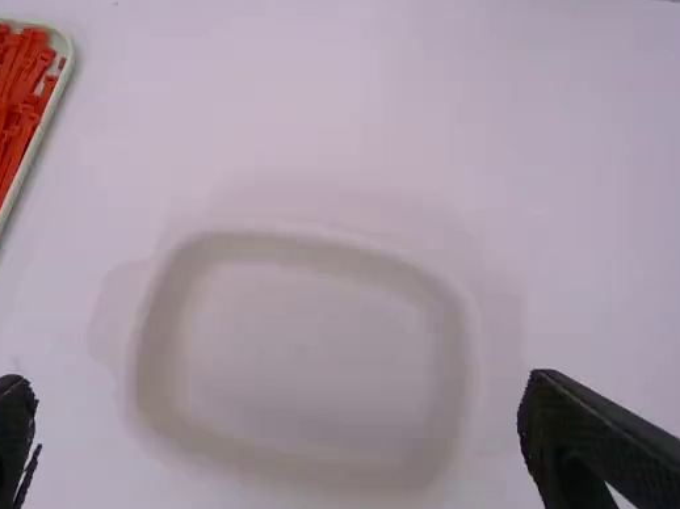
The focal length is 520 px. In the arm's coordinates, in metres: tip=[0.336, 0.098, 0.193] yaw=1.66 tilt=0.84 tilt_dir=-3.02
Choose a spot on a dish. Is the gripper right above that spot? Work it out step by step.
Dish: pixel (302, 352)
Going straight down, the gripper lands at: (295, 417)
Offset right in the picture ≈ 0.005 m
Offset up in the picture ≈ 0.038 m
Picture right, in the arm's axes = (cos(yaw), sin(yaw)) = (cos(1.66), sin(1.66)) = (-0.089, 0.996)
Picture up, in the arm's axes = (-sin(yaw), cos(yaw)) = (-0.996, -0.089)
Move = offset right × picture right + offset up × picture up = 0.005 × (-0.089, 0.996) + 0.038 × (-0.996, -0.089) = (-0.038, 0.002) m
Goal = tip + move = (0.336, 0.098) + (-0.038, 0.002) = (0.298, 0.100) m
Distance to move = √((-0.038)² + 0.002²) = 0.038 m
Lined up (within 0.02 m)? 0.038 ≥ 0.02, so no
